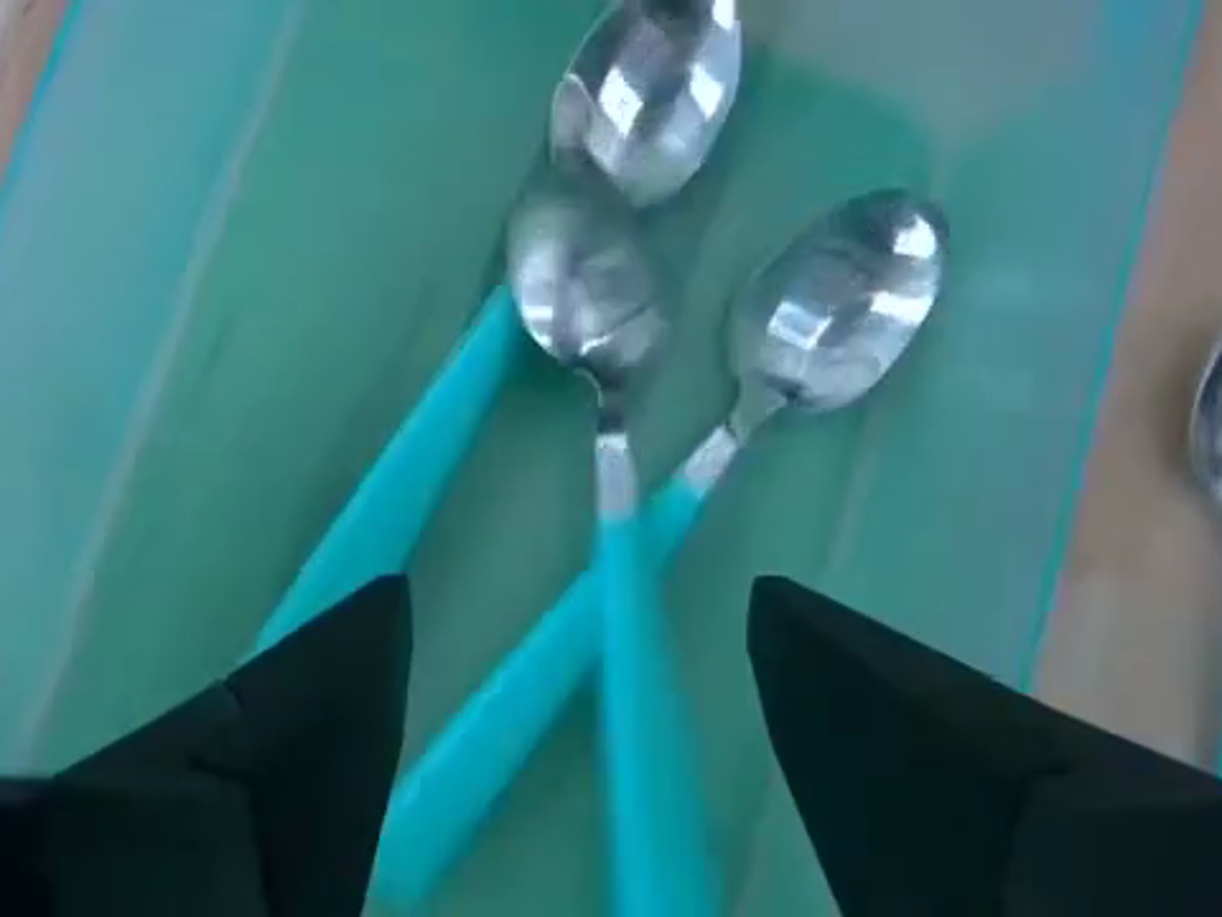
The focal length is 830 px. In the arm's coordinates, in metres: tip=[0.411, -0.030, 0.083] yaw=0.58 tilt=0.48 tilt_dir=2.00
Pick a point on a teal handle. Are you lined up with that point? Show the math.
Teal handle: pixel (367, 543)
Going straight down, the gripper lands at: (524, 592)
Offset right in the picture: about -0.036 m
Offset up in the picture: about 0.011 m
Picture right, in the arm's axes = (cos(yaw), sin(yaw)) = (cos(0.58), sin(0.58)) = (0.836, 0.548)
Picture up, in the arm's axes = (-sin(yaw), cos(yaw)) = (-0.548, 0.836)
Move = offset right * picture right + offset up * picture up = -0.036 * (0.836, 0.548) + 0.011 * (-0.548, 0.836) = (-0.036, -0.011) m
Goal = tip + move = (0.411, -0.030) + (-0.036, -0.011) = (0.375, -0.041) m
Distance to move = sqrt((-0.036)^2 + (-0.011)^2) = 0.038 m
Lined up (within 0.02 m)? 0.038 >= 0.02, so no
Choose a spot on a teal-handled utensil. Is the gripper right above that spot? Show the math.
Teal-handled utensil: pixel (833, 306)
Going straight down, the gripper lands at: (524, 592)
Offset right in the picture: about 0.068 m
Offset up in the picture: about 0.064 m
Picture right, in the arm's axes = (cos(yaw), sin(yaw)) = (cos(0.58), sin(0.58)) = (0.836, 0.548)
Picture up, in the arm's axes = (-sin(yaw), cos(yaw)) = (-0.548, 0.836)
Move = offset right * picture right + offset up * picture up = 0.068 * (0.836, 0.548) + 0.064 * (-0.548, 0.836) = (0.022, 0.091) m
Goal = tip + move = (0.411, -0.030) + (0.022, 0.091) = (0.433, 0.061) m
Distance to move = sqrt(0.022^2 + 0.091^2) = 0.094 m
Lined up (within 0.02 m)? 0.094 >= 0.02, so no
